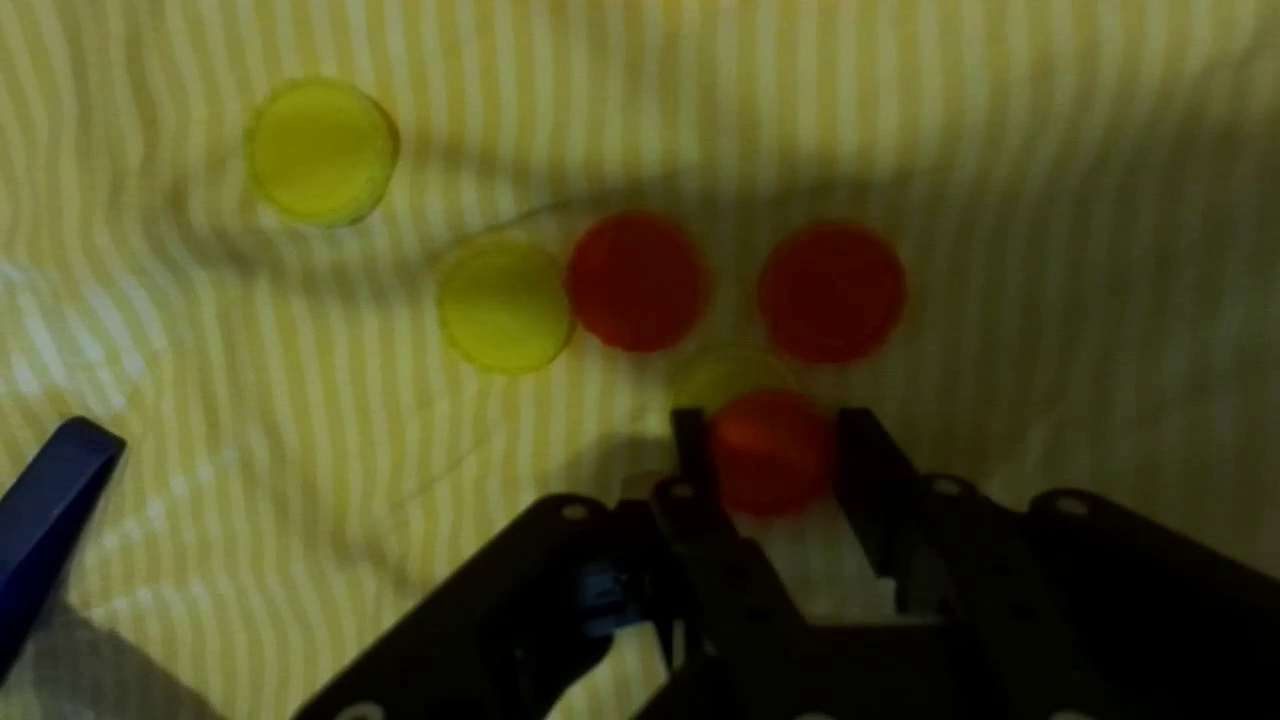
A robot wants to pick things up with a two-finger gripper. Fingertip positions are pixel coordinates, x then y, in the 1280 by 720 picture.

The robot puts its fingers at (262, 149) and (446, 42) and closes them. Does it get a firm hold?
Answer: No

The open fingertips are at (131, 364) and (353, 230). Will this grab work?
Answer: No

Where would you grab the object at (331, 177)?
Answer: [[206, 223], [457, 80]]

